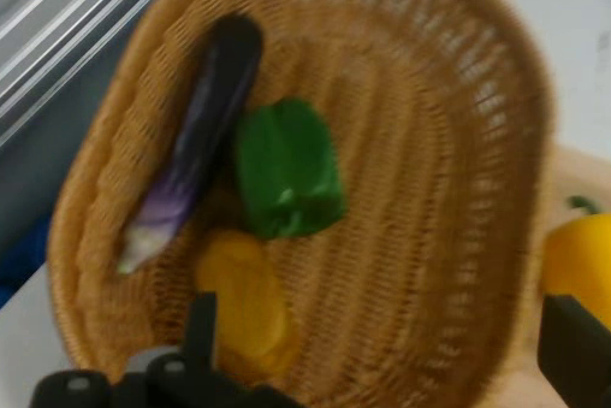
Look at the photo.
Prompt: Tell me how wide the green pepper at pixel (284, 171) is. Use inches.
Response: 2.4 in

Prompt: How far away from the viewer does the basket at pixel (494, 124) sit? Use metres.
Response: 0.461 m

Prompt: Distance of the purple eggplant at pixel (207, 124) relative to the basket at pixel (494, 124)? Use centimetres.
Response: 18.2 cm

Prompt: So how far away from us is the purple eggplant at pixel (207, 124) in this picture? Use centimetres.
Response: 47.0 cm

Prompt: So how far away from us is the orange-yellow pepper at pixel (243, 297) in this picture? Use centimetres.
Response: 40.9 cm

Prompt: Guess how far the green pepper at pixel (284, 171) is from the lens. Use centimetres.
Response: 42.6 cm

